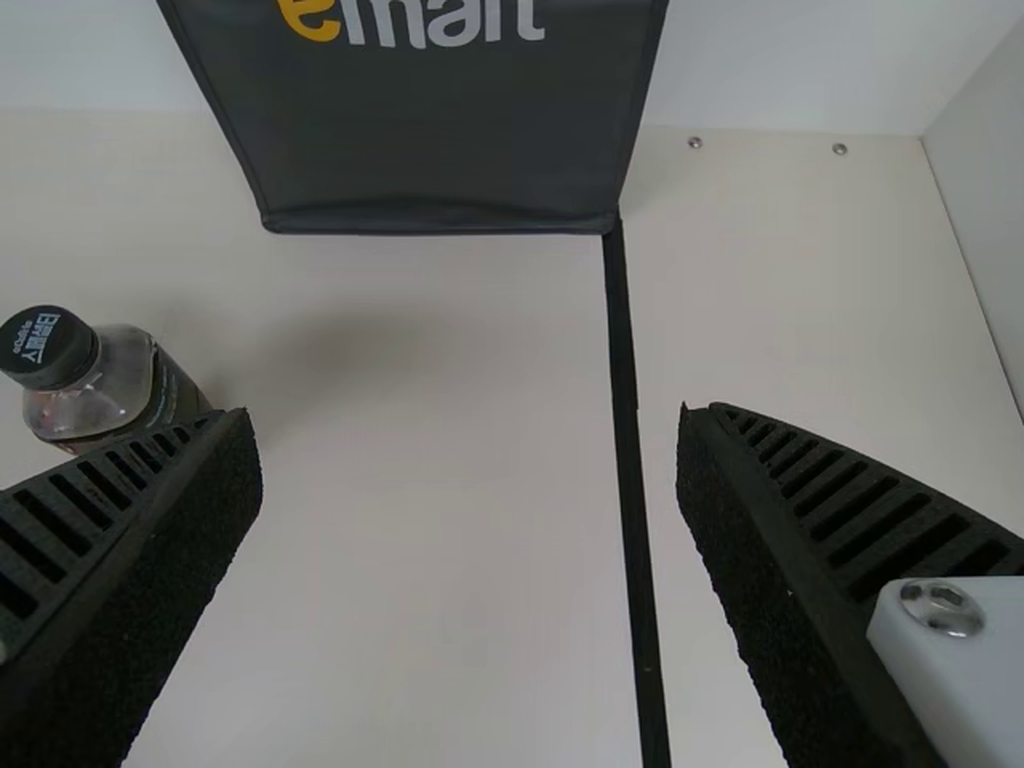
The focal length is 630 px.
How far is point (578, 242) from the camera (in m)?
0.535
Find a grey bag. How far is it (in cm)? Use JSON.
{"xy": [375, 116], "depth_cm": 41.4}
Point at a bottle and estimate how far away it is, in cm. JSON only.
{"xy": [101, 384], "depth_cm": 31.9}
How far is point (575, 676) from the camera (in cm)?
39.4
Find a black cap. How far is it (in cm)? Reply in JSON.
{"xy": [48, 348], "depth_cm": 29.3}
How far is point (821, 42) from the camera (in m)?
0.517
